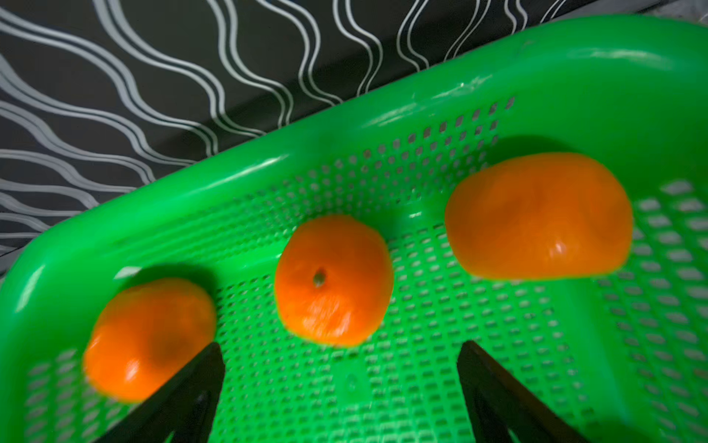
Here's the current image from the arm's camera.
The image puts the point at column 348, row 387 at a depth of 17 cm.
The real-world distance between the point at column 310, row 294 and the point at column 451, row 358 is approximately 10 cm.
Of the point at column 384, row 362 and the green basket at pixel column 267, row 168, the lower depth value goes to the green basket at pixel column 267, row 168.
